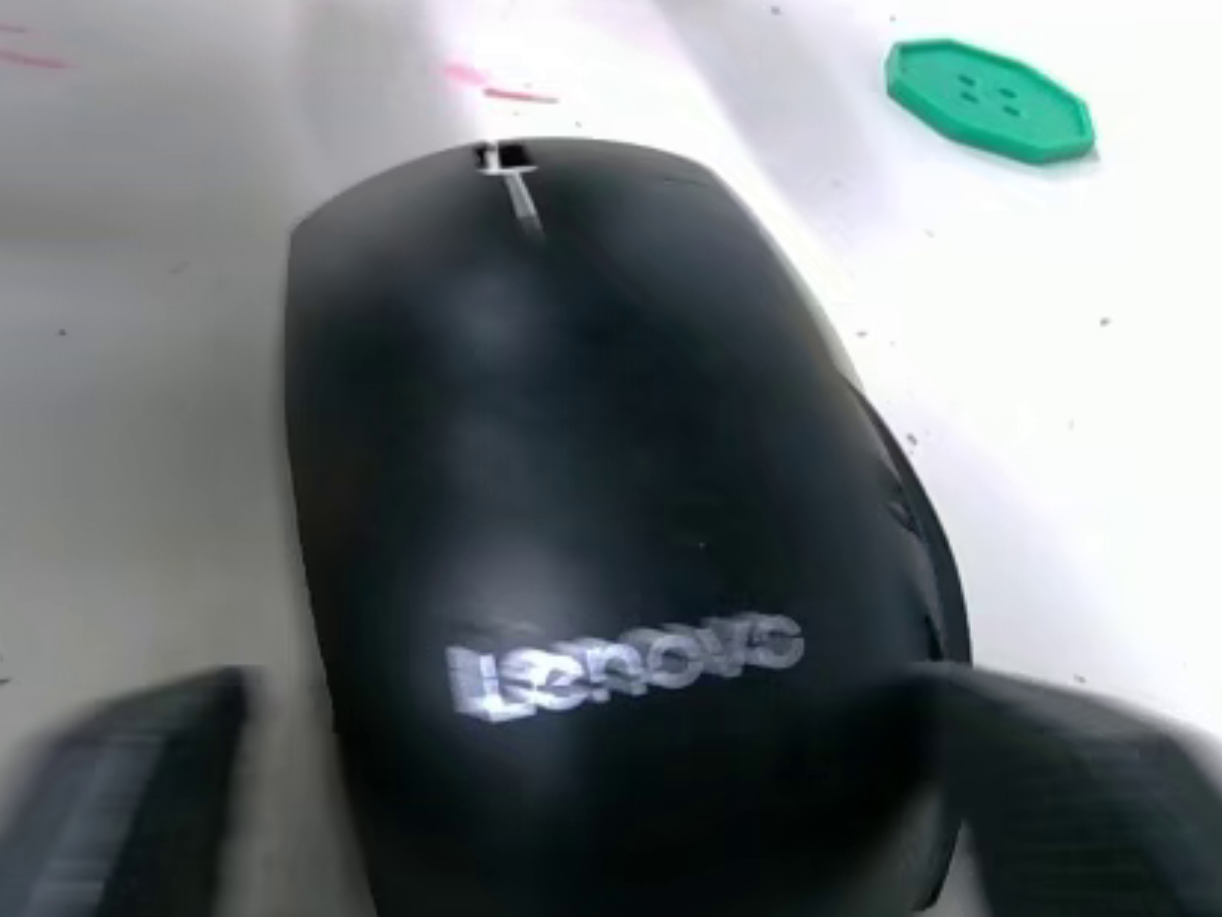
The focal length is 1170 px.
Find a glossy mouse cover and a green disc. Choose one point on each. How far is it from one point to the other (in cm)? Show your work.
Glossy mouse cover: pixel (630, 565), depth ≈ 9.9 cm
Green disc: pixel (980, 96), depth ≈ 25.0 cm
Gap across the image ≈ 14.6 cm
Depth gap = 25.0 - 9.9 = 15.1 cm
Total distance = sqrt(gap across the image^2 + depth gap^2) = sqrt(14.6^2 + 15.1^2) = 21.0 cm
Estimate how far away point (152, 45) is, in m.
0.20
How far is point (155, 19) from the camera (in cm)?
21.0
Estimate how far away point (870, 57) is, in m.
0.27
